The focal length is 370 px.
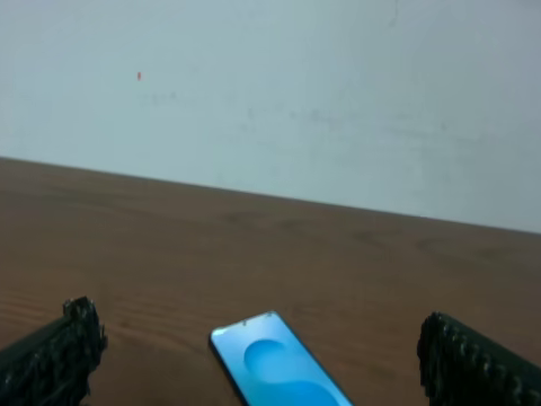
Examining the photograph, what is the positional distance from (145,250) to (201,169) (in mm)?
218

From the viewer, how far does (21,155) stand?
2.018 feet

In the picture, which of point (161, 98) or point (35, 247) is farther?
point (161, 98)

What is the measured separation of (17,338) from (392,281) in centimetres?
40.7

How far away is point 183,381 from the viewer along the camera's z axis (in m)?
0.29

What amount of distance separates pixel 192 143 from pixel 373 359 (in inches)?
16.69

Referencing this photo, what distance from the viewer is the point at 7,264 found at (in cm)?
38.2

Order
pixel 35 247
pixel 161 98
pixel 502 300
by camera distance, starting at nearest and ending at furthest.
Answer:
pixel 35 247
pixel 502 300
pixel 161 98

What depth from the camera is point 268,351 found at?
0.32 m

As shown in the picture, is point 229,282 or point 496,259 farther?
point 496,259

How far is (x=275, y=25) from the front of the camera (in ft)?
1.74

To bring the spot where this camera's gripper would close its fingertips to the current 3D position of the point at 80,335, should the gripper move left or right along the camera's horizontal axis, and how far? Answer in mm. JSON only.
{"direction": "left", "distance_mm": 43}

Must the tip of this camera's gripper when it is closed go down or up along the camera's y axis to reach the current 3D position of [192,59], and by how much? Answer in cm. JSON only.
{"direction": "up", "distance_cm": 25.2}

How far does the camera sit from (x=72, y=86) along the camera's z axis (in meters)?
0.57

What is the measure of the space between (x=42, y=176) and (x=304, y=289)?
1.515 ft

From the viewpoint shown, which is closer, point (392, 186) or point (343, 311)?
point (343, 311)

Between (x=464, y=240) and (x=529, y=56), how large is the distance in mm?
293

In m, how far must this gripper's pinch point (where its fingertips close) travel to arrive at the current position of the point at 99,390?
0.24

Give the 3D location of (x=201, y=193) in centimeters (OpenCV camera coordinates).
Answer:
(-11.7, -1.6, 61.5)

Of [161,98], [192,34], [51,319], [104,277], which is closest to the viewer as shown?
[51,319]

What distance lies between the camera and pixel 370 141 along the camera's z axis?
606mm

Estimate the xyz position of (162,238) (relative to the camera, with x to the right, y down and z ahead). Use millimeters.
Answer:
(-141, 46, 476)

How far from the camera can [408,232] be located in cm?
60.0

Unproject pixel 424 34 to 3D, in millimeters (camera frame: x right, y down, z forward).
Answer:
(224, -246, 537)

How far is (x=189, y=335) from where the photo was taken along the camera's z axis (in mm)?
337

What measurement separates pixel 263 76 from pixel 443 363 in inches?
20.92

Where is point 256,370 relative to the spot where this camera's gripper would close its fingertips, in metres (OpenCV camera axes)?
(-0.008, 0.106, 0.209)
